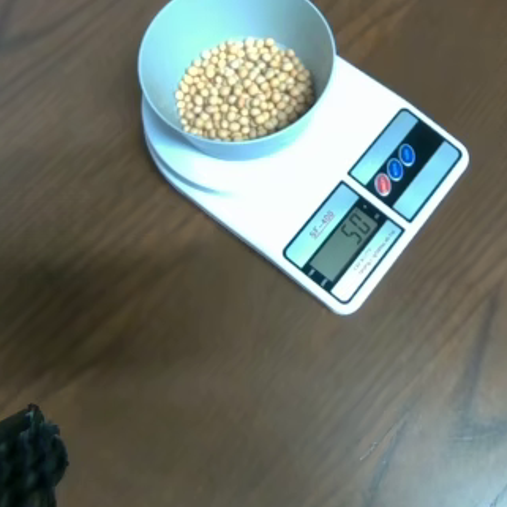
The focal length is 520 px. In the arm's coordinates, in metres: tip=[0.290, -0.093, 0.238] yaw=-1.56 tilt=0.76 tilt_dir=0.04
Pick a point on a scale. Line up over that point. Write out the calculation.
Scale: at (335, 177)
Going straight down, the gripper lands at: (307, 435)
Gap right in the picture ≈ 0.019 m
Gap up in the picture ≈ 0.168 m
Picture right, in the arm's axes = (cos(yaw), sin(yaw)) = (cos(-1.56), sin(-1.56)) = (0.011, -1.000)
Picture up, in the arm's axes = (-sin(yaw), cos(yaw)) = (1.000, 0.011)
Move = gap right * picture right + gap up * picture up = 0.019 * (0.011, -1.000) + 0.168 * (1.000, 0.011) = (0.168, -0.017) m
Goal = tip + move = (0.290, -0.093) + (0.168, -0.017) = (0.458, -0.110) m
Length of the move = sqrt(0.168^2 + (-0.017)^2) = 0.169 m
Lined up already (within 0.02 m)? 0.169 >= 0.02, so no
